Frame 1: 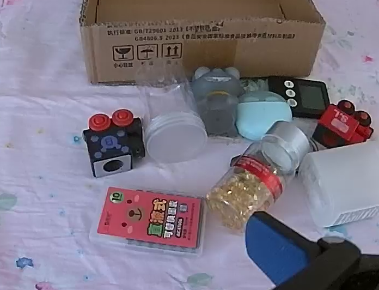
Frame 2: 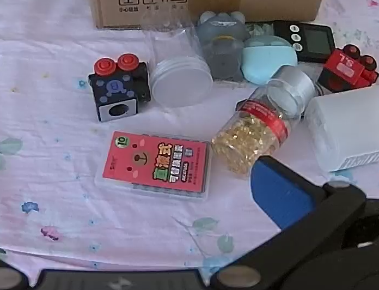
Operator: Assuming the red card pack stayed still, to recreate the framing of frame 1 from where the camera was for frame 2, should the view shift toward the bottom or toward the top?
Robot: Toward the top.
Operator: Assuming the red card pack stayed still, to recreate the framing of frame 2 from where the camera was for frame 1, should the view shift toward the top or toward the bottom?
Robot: Toward the bottom.
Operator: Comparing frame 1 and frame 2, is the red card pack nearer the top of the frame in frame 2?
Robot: Yes.
